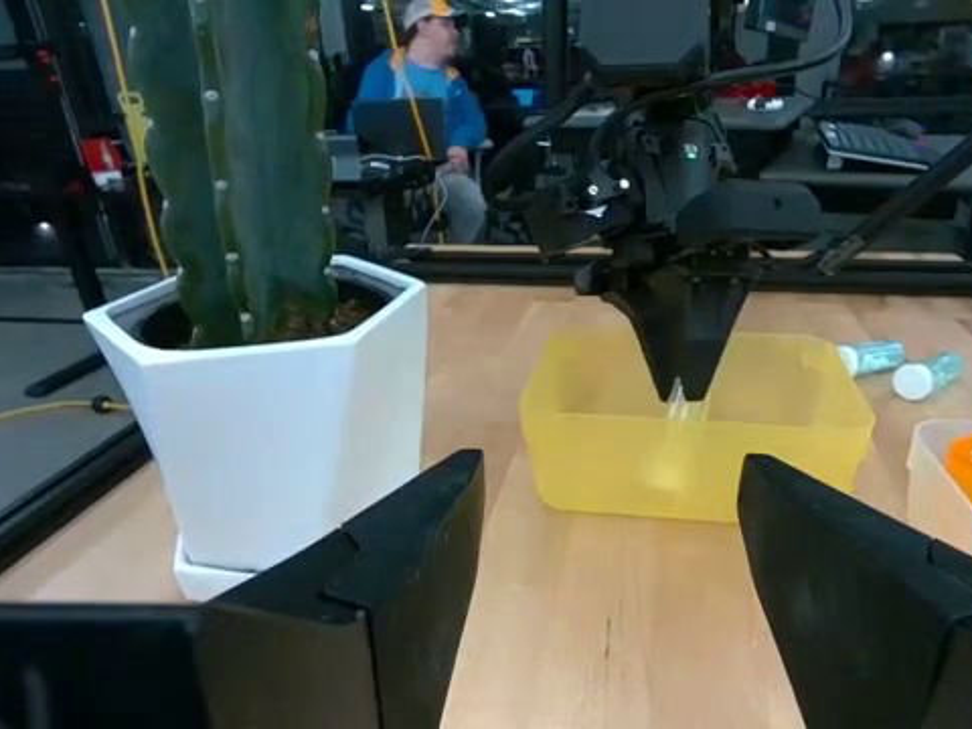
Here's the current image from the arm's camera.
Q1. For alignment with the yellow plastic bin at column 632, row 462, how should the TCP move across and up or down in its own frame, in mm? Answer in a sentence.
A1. To line the gripper up with the yellow plastic bin at column 632, row 462 in its own frame, it should move 31 millimetres to the right and 112 millimetres down.

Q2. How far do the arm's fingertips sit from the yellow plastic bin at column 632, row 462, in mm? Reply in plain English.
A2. Around 249 millimetres to the yellow plastic bin at column 632, row 462.

